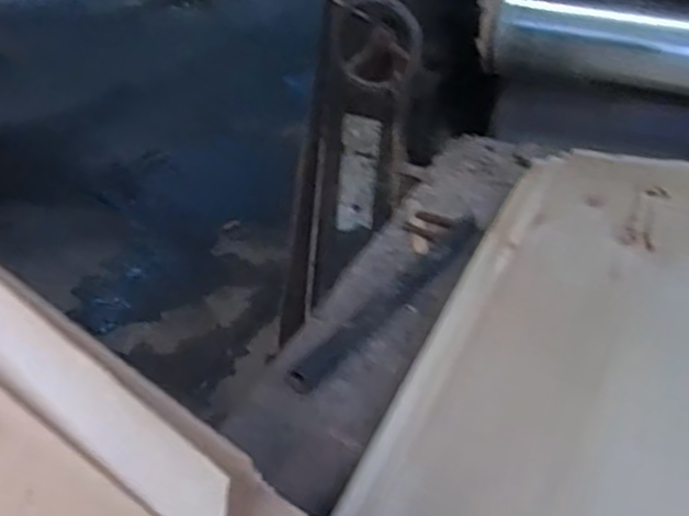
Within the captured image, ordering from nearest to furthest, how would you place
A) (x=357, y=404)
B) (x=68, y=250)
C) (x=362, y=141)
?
1. (x=357, y=404)
2. (x=362, y=141)
3. (x=68, y=250)

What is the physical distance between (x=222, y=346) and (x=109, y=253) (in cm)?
67.9

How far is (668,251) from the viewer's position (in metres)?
0.999

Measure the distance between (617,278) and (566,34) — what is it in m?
0.503

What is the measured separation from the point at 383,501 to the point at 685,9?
3.194 feet

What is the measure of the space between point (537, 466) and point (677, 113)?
3.182ft

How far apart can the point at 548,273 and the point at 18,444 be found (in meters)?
0.786

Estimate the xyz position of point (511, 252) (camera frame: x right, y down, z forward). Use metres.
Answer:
(0.235, -0.007, 0.992)

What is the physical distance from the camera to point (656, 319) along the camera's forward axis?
2.866ft

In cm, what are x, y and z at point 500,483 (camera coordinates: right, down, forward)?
(15.2, 21.9, 67.6)

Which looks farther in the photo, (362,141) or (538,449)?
(362,141)

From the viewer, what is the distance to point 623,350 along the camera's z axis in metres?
0.827

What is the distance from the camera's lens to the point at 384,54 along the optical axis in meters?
1.214

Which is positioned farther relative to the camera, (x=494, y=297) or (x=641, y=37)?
(x=641, y=37)

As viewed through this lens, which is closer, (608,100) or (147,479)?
(147,479)

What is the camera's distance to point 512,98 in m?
1.515

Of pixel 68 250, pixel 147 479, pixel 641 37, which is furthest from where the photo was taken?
pixel 68 250

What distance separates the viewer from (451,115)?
1612 mm

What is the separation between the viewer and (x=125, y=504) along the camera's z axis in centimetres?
26.2

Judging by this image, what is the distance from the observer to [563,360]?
0.812 m

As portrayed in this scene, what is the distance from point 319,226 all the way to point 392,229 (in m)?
0.444

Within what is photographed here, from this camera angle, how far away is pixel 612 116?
56.95 inches

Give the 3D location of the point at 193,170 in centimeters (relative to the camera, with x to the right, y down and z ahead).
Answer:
(-61.6, -35.8, 286.2)
